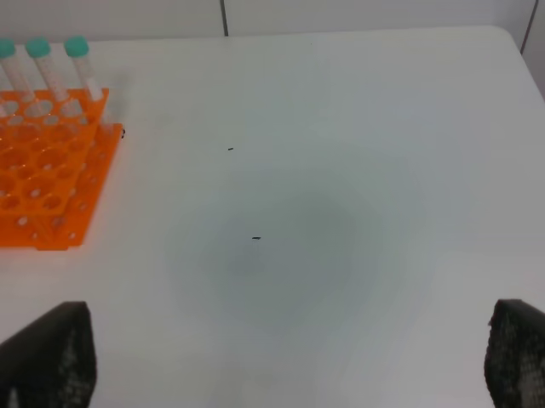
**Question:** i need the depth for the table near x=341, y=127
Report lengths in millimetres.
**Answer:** 568 millimetres

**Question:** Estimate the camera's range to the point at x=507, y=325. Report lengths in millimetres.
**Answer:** 108 millimetres

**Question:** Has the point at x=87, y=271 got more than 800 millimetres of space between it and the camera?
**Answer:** nope

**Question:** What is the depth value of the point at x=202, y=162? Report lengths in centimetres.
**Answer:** 53.8 centimetres

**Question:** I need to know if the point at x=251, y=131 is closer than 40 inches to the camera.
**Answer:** yep

